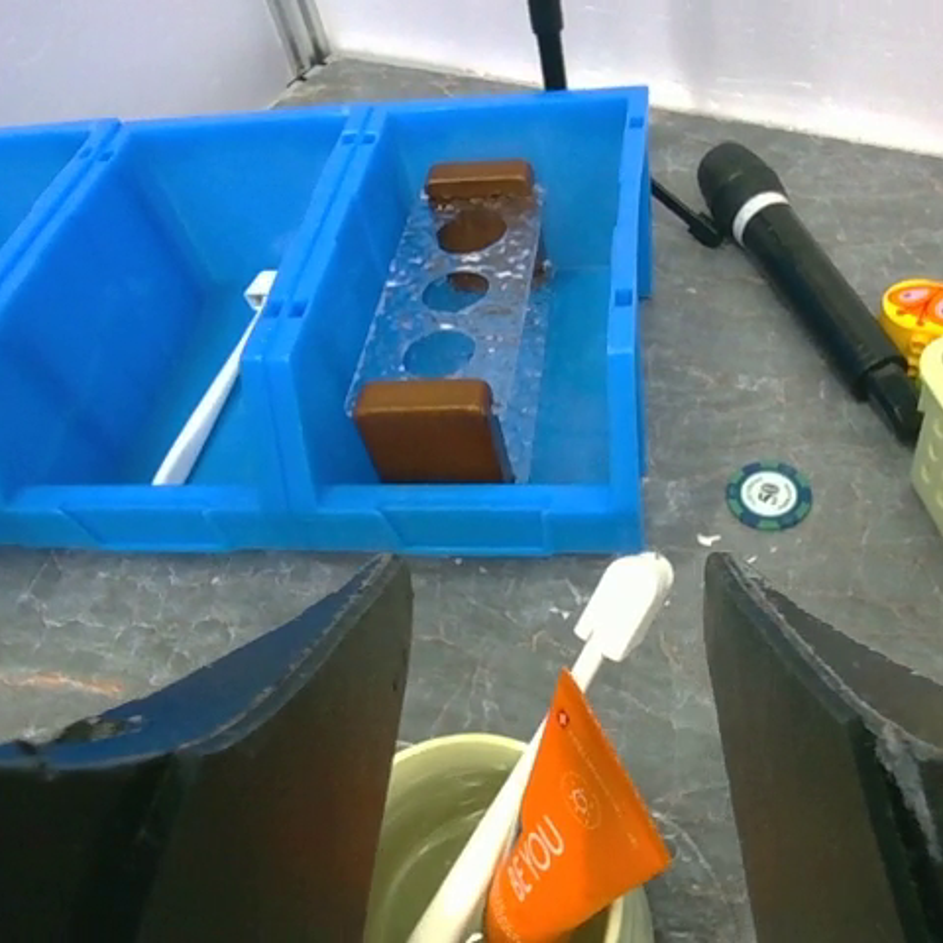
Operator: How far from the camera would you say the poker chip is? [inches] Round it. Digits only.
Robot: 16
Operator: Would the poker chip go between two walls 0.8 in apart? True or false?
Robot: false
